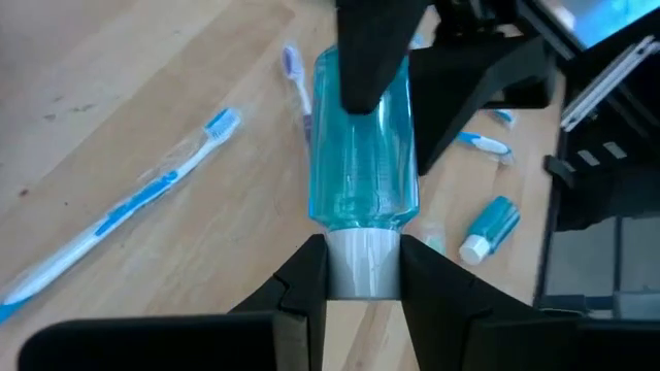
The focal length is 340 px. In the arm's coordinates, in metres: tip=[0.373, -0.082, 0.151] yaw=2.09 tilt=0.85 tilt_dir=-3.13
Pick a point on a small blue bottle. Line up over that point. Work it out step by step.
Small blue bottle: at (363, 155)
Going straight down, the gripper lands at: (363, 247)
Gap right in the image ≈ -0.011 m
Gap up in the image ≈ 0.023 m
Image right, in the arm's axes = (cos(yaw), sin(yaw)) = (cos(2.09), sin(2.09)) = (-0.496, 0.868)
Image up, in the arm's axes = (-sin(yaw), cos(yaw)) = (-0.868, -0.496)
Move = gap right * image right + gap up * image up = -0.011 * (-0.496, 0.868) + 0.023 * (-0.868, -0.496) = (-0.015, -0.021) m
Target = tip + move = (0.373, -0.082) + (-0.015, -0.021) = (0.358, -0.103) m
Distance to move = sqrt((-0.015)^2 + (-0.021)^2) = 0.026 m
Lined up before moving (within 0.02 m)? 0.026 >= 0.02, so no
